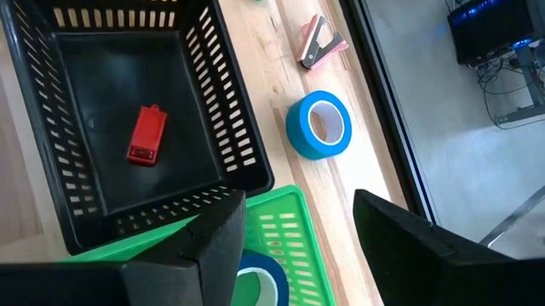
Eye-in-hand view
Input: In a selfie-style mirrored version of this photo, is the red stapler on the right side?
Output: Yes.
Input: If a horizontal line swept down the image from its top edge, which would it touch first, the blue tape roll or the red stapler?
Output: The red stapler.
Input: To drag a selection box from the center of the blue tape roll to the center of the red stapler in top-origin pixel coordinates, would the y displacement be negative or positive?
Output: Negative.
Input: For the red stapler to be kept by the crop, which half of the frame should be trimmed off, left or right?
Output: Right.
